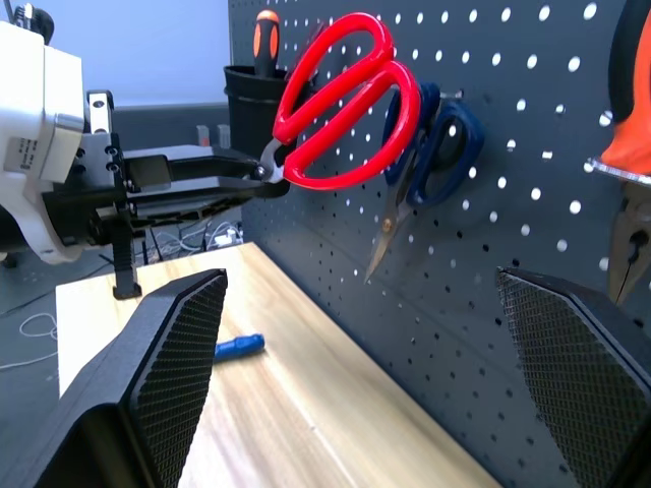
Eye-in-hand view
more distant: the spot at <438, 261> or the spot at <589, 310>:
the spot at <438, 261>
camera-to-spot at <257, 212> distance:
65.9 cm
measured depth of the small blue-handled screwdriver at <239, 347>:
42.7 cm
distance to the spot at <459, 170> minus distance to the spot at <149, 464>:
20.2 cm
